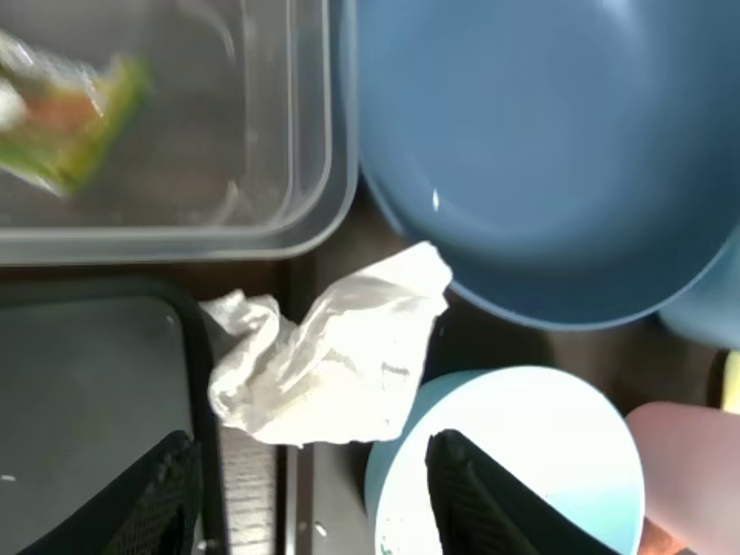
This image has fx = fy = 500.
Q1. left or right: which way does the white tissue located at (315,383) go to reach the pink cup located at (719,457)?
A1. right

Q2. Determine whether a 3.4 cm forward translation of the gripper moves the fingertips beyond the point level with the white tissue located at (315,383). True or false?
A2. false

